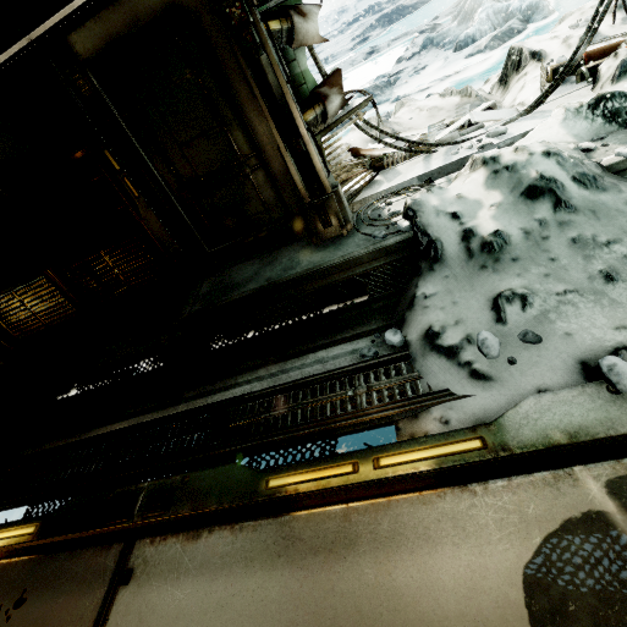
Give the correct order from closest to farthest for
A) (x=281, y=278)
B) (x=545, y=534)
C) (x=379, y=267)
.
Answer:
(x=545, y=534)
(x=379, y=267)
(x=281, y=278)

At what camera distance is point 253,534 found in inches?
97.2

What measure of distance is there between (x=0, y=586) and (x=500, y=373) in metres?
4.04

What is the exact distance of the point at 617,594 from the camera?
1675mm

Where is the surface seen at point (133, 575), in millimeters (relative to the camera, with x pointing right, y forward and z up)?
(-1200, 2588, -1734)

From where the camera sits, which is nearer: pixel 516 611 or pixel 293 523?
pixel 516 611

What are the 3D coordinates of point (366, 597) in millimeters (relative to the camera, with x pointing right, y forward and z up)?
(253, 1995, -1396)

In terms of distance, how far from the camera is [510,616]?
1.75 m

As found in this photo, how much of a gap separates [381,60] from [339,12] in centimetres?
6112

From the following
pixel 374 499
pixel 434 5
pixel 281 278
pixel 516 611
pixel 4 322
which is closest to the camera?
pixel 516 611

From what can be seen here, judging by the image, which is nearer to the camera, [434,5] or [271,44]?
[271,44]

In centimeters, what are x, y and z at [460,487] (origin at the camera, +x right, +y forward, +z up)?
(79, 221, -94)

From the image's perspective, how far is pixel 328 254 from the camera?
12.6 feet

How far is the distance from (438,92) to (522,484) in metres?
11.5

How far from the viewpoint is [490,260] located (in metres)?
2.98

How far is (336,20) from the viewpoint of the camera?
217 feet

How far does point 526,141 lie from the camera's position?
379 cm

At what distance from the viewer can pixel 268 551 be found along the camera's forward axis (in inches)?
92.7

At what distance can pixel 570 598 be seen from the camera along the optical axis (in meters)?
1.72

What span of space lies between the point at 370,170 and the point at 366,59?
2026 centimetres

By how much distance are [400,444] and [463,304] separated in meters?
1.14

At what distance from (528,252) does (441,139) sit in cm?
255

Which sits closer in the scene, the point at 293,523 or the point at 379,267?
the point at 293,523
